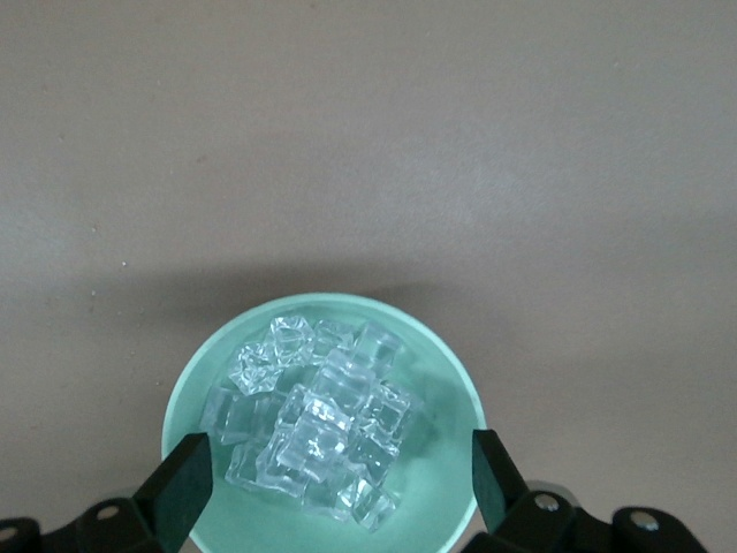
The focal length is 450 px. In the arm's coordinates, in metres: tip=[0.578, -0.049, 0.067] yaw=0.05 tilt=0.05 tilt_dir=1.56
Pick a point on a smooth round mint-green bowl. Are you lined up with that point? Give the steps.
Smooth round mint-green bowl: pixel (443, 381)
Spot straight below the gripper: (347, 398)
Offset right in the picture ≈ 0.044 m
Offset up in the picture ≈ 0.011 m
Picture right, in the arm's axes = (cos(yaw), sin(yaw)) = (cos(0.05), sin(0.05)) = (0.999, 0.050)
Picture up, in the arm's axes = (-sin(yaw), cos(yaw)) = (-0.050, 0.999)
Move = offset right × picture right + offset up × picture up = 0.044 × (0.999, 0.050) + 0.011 × (-0.050, 0.999) = (0.043, 0.013) m
New position = tip + move = (0.578, -0.049) + (0.043, 0.013) = (0.621, -0.036) m
Length of the move = √(0.043² + 0.013²) = 0.045 m
Lined up (within 0.02 m)? 0.045 ≥ 0.02, so no
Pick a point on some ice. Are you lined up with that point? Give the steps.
Ice: pixel (318, 432)
Spot straight below the gripper: (347, 398)
Offset right in the picture ≈ -0.014 m
Offset up in the picture ≈ -0.016 m
Picture right, in the arm's axes = (cos(yaw), sin(yaw)) = (cos(0.05), sin(0.05)) = (0.999, 0.050)
Picture up, in the arm's axes = (-sin(yaw), cos(yaw)) = (-0.050, 0.999)
Move = offset right × picture right + offset up × picture up = -0.014 × (0.999, 0.050) + (-0.016) × (-0.050, 0.999) = (-0.013, -0.017) m
New position = tip + move = (0.578, -0.049) + (-0.013, -0.017) = (0.565, -0.066) m
Length of the move = √((-0.013)² + (-0.017)²) = 0.021 m
Lined up (within 0.02 m)? 0.021 ≥ 0.02, so no
